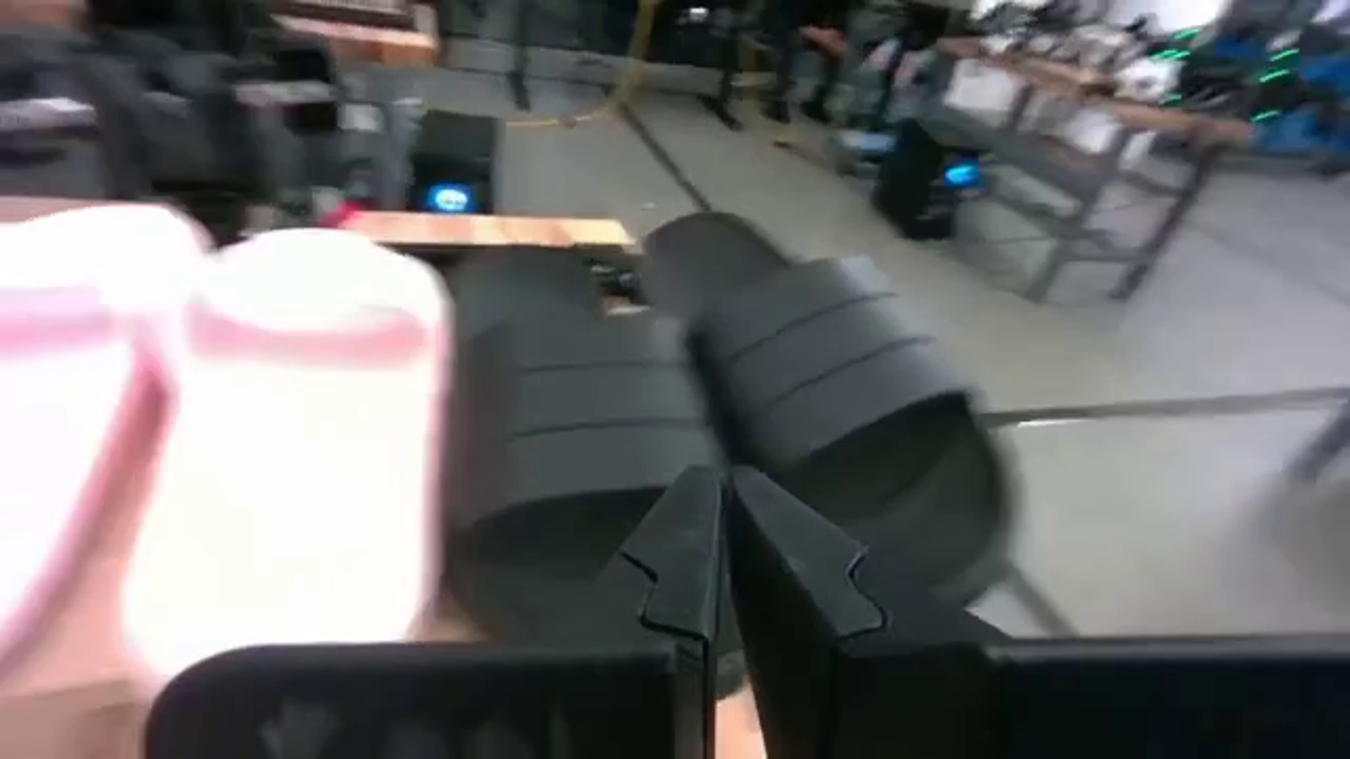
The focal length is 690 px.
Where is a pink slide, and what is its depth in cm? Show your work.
Position in the image: (287, 530)
Opposite edges: (163, 454), (432, 474)
Apparent size = √((432 - 163)² + (474 - 454)²) = 270 px
Physical size ≈ 8.5 cm
Distance from the camera = focal length · physical size / apparent size = 690 · 8.5 / 270 = 21.7 cm
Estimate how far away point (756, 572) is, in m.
0.08
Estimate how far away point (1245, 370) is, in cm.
286.1
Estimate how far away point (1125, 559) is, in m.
1.84
